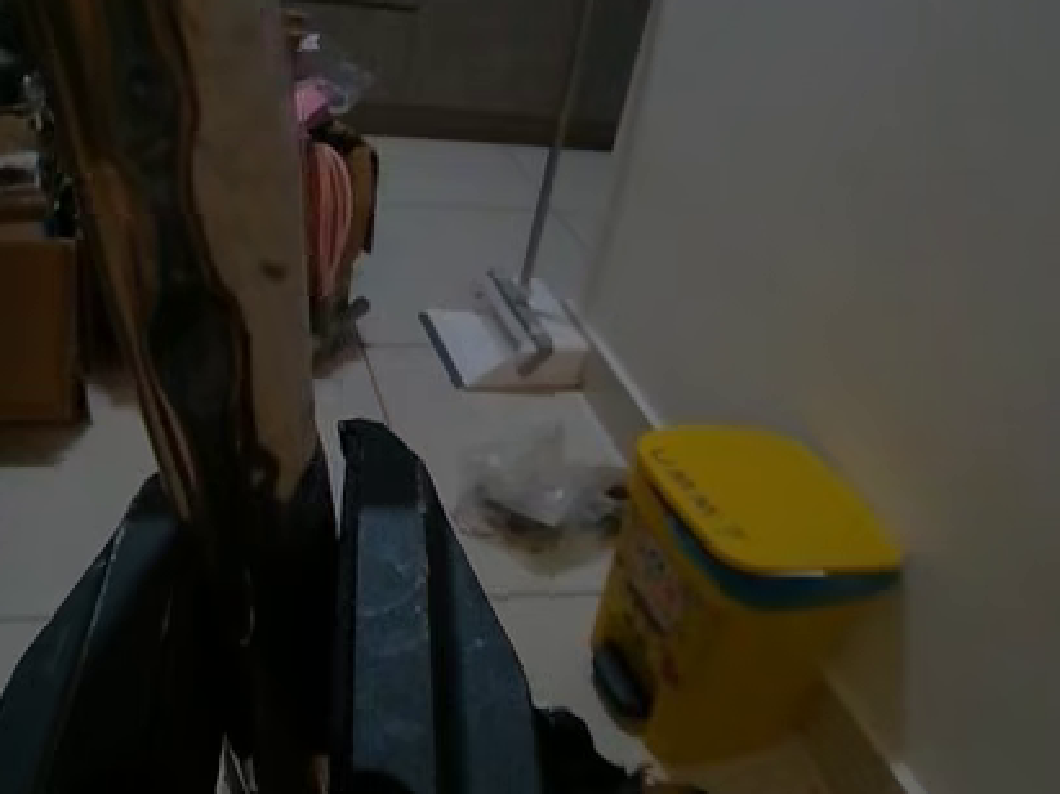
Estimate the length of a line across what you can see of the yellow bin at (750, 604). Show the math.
Physical size ≈ 21.7 cm
Edge pixels: (613, 572), (844, 627)
Apparent size = √((844 − 613)² + (627 − 572)²) = 237 px
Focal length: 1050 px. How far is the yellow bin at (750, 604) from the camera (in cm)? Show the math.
Depth = focal length × physical size ÷ apparent size = 1050 × 21.7 ÷ 237 = 96.1 cm
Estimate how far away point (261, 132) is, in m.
0.066
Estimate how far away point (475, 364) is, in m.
1.571
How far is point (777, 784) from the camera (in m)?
1.028
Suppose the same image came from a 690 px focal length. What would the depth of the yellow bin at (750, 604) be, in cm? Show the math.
Depth = focal length × physical size ÷ apparent size = 690 × 21.7 ÷ 237 = 63.2 cm
